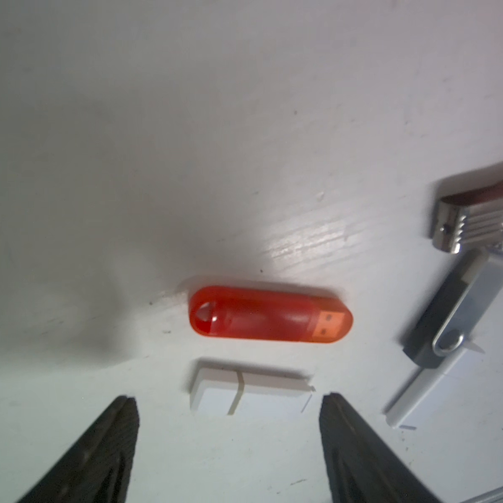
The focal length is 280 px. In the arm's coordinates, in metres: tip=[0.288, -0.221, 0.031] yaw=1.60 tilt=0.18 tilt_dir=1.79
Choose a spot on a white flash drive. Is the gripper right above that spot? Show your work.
White flash drive: pixel (247, 394)
Going straight down, the gripper lands at: (223, 352)
Offset right in the image ≈ 0.009 m
Offset up in the image ≈ -0.017 m
Image right, in the arm's axes = (cos(yaw), sin(yaw)) = (cos(1.60), sin(1.60)) = (-0.029, 1.000)
Image up, in the arm's axes = (-sin(yaw), cos(yaw)) = (-1.000, -0.029)
Move = offset right * image right + offset up * image up = 0.009 * (-0.029, 1.000) + (-0.017) * (-1.000, -0.029) = (0.017, 0.009) m
New position = tip + move = (0.288, -0.221) + (0.017, 0.009) = (0.305, -0.212) m
Length of the move = sqrt(0.017^2 + 0.009^2) = 0.019 m
Lined up (within 0.02 m)? 0.019 < 0.02, so yes
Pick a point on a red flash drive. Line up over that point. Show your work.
Red flash drive: pixel (269, 314)
Going straight down, the gripper lands at: (223, 352)
Offset right in the image ≈ 0.017 m
Offset up in the image ≈ 0.023 m
Image right, in the arm's axes = (cos(yaw), sin(yaw)) = (cos(1.60), sin(1.60)) = (-0.029, 1.000)
Image up, in the arm's axes = (-sin(yaw), cos(yaw)) = (-1.000, -0.029)
Move = offset right * image right + offset up * image up = 0.017 * (-0.029, 1.000) + 0.023 * (-1.000, -0.029) = (-0.023, 0.016) m
New position = tip + move = (0.288, -0.221) + (-0.023, 0.016) = (0.265, -0.205) m
Length of the move = sqrt((-0.023)^2 + 0.016^2) = 0.028 m
Lined up before moving (within 0.02 m)? 0.028 >= 0.02, so no
